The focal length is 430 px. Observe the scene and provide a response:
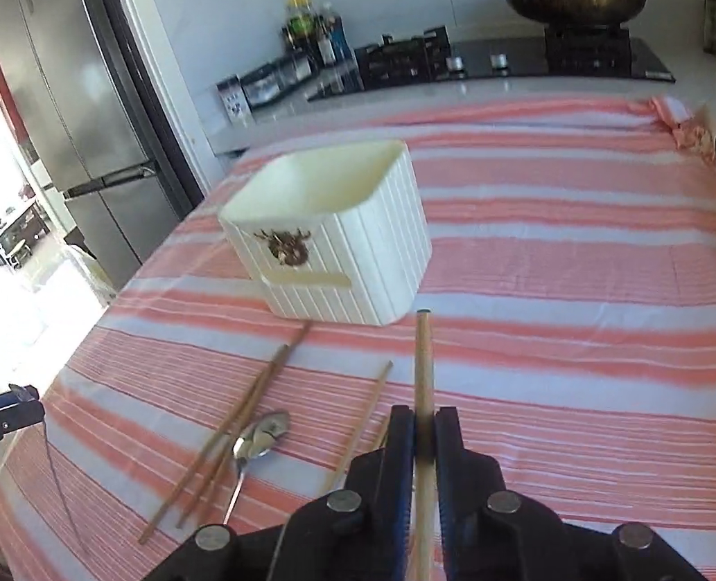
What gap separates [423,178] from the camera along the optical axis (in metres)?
0.56

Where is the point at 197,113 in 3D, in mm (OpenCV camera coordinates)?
(-393, -417, 906)

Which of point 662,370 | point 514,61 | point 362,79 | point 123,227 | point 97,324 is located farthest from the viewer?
point 123,227

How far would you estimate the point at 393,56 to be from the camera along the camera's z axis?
880 millimetres

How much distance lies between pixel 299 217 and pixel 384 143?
12.6cm

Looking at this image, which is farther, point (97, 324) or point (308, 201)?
point (97, 324)

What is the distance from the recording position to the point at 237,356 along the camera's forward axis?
16.46 inches

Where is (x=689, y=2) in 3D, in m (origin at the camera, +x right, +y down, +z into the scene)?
(0.813, -0.777, 0.654)

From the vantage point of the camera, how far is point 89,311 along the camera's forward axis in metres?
2.60

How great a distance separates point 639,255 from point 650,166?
19.8 cm

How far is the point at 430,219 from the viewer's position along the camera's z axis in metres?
0.49

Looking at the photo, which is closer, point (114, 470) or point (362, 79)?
point (114, 470)

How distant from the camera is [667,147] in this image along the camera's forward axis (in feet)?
1.50

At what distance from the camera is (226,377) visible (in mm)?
400

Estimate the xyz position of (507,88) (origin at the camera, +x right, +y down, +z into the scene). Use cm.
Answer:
(24.0, -34.4, 62.9)

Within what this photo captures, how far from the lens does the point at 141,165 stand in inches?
40.66

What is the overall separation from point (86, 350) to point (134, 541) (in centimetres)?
34.9

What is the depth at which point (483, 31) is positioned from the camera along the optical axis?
1007mm

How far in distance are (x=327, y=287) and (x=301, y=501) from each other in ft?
0.60

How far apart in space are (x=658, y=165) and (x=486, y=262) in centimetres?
29.8

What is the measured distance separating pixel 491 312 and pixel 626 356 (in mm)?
123

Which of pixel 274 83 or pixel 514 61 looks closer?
pixel 514 61

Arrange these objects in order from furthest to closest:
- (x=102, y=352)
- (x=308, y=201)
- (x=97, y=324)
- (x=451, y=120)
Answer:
(x=451, y=120) > (x=97, y=324) > (x=102, y=352) > (x=308, y=201)
